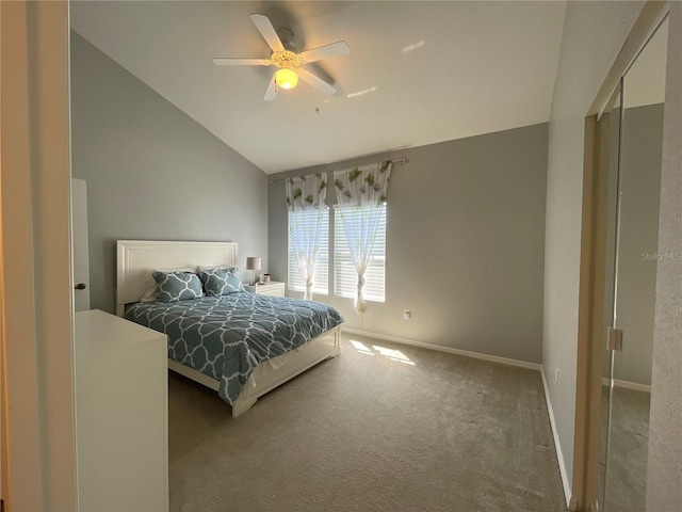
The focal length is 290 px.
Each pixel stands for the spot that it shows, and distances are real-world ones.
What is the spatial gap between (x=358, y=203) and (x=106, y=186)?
2.99 metres

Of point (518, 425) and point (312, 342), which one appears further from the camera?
point (312, 342)

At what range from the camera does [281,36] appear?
2.34 meters

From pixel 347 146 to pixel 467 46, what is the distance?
6.05 ft

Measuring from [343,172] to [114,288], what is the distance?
10.5ft

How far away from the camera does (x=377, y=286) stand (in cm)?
407

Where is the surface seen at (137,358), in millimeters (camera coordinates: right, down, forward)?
(-820, 415, 1170)

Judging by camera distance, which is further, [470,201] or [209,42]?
[470,201]

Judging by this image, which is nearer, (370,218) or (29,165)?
(29,165)

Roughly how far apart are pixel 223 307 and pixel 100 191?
1884 millimetres

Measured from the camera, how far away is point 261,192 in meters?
4.97

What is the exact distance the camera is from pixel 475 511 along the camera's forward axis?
1468mm

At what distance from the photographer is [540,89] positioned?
2.58 m

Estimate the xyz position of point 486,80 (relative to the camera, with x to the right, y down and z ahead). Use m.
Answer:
(1.29, -1.55, 2.56)

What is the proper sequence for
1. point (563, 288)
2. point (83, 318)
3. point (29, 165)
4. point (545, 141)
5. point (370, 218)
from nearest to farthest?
point (29, 165) < point (83, 318) < point (563, 288) < point (545, 141) < point (370, 218)

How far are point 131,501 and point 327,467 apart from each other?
983 millimetres

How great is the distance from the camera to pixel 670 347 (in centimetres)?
62

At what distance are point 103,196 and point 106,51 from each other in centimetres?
154

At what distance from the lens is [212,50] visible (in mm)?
2762

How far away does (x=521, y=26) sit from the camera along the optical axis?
208cm

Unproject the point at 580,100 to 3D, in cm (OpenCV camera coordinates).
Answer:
(126, -82, 153)

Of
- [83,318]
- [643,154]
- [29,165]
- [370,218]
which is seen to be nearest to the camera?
[29,165]

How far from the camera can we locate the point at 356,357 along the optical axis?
3385 millimetres
